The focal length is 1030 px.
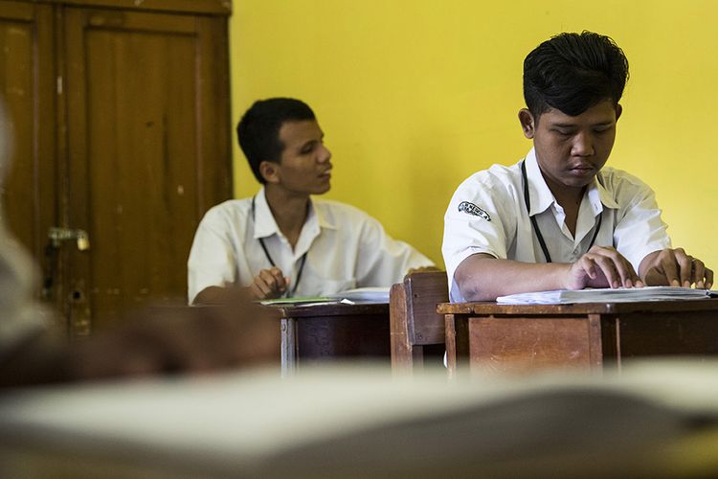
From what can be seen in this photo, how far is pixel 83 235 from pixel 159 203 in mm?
353

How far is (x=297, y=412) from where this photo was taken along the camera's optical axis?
0.78 feet

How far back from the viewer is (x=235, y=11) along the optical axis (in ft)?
14.4

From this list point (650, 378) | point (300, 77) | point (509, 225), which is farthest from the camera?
point (300, 77)

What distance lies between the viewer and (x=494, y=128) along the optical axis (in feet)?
10.0

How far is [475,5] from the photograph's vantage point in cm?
313

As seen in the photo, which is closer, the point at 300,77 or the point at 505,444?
the point at 505,444

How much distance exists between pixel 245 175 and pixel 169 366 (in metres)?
3.98

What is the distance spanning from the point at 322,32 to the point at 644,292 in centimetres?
251

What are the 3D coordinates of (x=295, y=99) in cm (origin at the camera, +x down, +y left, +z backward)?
(-52, 24, -384)

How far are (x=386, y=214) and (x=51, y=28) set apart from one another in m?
1.54

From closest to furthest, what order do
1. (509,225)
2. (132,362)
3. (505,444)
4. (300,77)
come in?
(505,444) < (132,362) < (509,225) < (300,77)

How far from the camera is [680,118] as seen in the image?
2475mm

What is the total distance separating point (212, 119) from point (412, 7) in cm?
126

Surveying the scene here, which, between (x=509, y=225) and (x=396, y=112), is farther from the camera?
(x=396, y=112)

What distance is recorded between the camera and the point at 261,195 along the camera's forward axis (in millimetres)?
3578

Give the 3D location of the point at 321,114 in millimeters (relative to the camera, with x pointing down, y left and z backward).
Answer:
(-486, 147, -3996)

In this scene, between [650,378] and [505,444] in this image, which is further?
[650,378]

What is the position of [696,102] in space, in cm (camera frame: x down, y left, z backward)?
(-32, -80, -243)

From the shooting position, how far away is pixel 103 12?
4160 millimetres

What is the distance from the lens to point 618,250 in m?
2.29

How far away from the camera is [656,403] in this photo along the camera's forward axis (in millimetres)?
256

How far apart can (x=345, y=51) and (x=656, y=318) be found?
2362mm
